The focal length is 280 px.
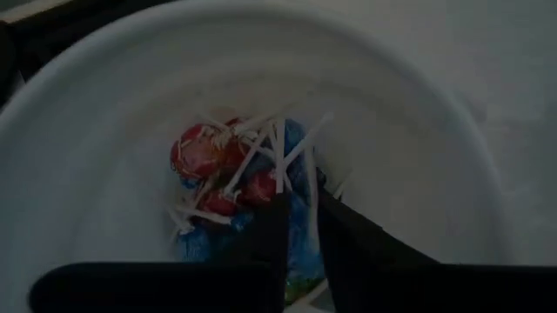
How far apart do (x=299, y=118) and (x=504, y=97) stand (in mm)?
143

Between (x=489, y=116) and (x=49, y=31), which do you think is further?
(x=489, y=116)

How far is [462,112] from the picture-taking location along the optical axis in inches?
7.53

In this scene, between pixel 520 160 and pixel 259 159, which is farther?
pixel 520 160

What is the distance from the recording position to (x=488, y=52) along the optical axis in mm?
192

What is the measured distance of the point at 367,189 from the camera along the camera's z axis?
188 mm

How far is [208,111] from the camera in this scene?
0.188m

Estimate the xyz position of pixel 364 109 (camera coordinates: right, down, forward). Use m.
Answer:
(0.056, -0.033, 0.188)

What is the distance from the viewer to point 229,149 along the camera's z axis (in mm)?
173

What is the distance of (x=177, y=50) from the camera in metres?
0.177

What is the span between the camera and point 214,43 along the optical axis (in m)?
0.181

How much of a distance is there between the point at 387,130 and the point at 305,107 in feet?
0.188

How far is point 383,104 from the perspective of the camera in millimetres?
188

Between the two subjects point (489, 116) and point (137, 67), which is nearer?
point (137, 67)

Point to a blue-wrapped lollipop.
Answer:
(301, 248)

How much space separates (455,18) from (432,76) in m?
0.043

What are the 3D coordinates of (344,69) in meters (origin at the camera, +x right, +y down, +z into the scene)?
(0.042, -0.059, 0.187)

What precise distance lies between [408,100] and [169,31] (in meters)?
0.161
